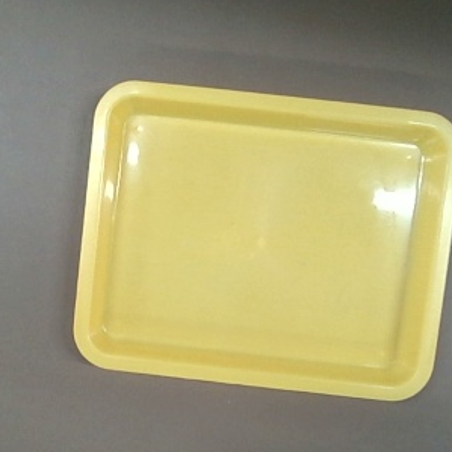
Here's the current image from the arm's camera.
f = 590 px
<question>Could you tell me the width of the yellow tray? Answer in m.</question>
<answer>0.333</answer>
